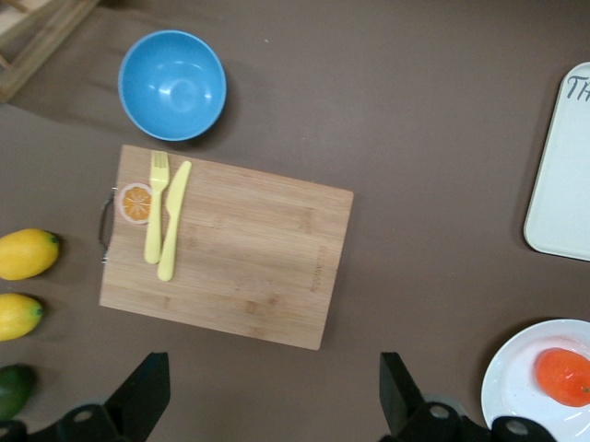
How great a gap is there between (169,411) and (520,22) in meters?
0.757

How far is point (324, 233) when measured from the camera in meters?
0.502

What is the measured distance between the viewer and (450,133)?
0.499 metres

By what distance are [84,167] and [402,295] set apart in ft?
1.625

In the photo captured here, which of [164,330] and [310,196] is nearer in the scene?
[310,196]

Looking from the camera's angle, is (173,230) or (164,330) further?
(164,330)

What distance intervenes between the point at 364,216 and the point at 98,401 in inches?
19.49

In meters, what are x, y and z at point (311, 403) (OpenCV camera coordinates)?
(0.020, 0.274, 0.544)

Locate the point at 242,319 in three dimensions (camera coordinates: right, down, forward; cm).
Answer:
(-8.0, 13.6, 51.7)

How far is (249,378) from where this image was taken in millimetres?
540

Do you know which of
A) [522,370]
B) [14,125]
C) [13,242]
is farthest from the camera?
[522,370]

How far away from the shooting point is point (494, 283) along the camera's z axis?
0.522 meters

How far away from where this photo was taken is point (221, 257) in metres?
0.507

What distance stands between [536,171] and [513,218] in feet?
0.238

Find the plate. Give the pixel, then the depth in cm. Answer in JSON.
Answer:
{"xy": [506, 387], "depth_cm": 53.7}

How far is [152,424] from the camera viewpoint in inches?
5.16

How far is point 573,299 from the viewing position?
1.720 ft

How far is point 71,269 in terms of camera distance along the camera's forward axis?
52.3 centimetres
